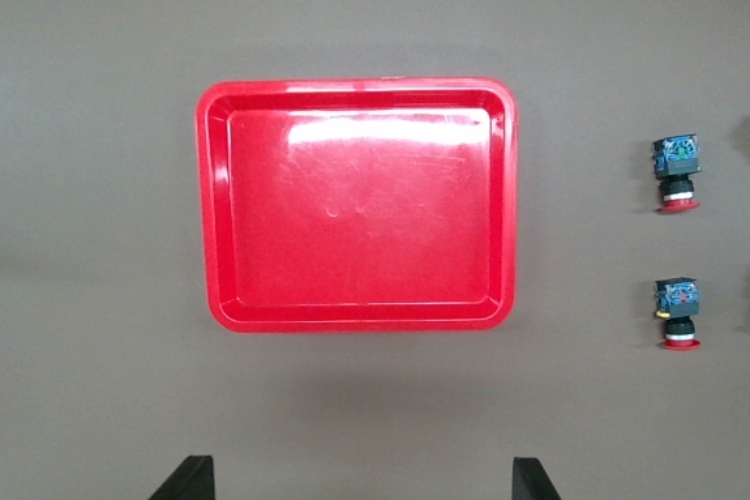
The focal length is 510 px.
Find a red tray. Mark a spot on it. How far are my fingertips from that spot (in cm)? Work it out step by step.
Where the fingertips would meet: pixel (364, 468), depth ≈ 16.4 cm
Red tray: pixel (356, 205), depth ≈ 56.6 cm
Ahead = object depth − fingertip depth = 56.6 − 16.4 = 40.2 cm
Right of the fingertips ≈ -3.4 cm
Down from the fingertips ≈ -14.2 cm
Total distance = √(ahead² + right² + down²) = √(40.2² + (-3.4)² + (-14.2)²) = 42.8 cm
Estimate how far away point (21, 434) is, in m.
0.62
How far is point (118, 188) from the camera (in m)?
0.57
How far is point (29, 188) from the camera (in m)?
0.57
